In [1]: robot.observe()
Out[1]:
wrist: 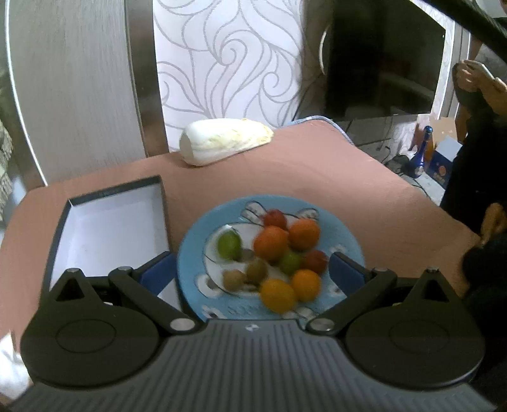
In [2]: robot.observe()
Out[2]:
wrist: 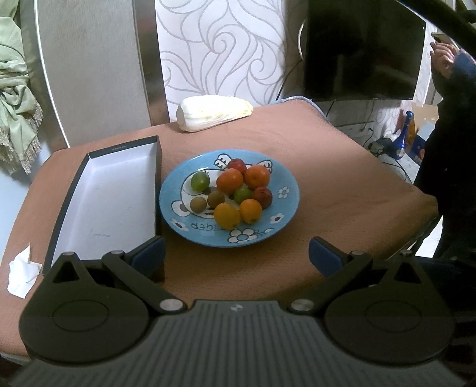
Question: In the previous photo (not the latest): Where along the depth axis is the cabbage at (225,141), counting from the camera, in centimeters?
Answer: Around 42.6 cm

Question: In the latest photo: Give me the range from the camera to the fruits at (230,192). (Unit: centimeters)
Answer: Around 33.4 cm

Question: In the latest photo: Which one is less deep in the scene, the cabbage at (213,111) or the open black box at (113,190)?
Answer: The open black box

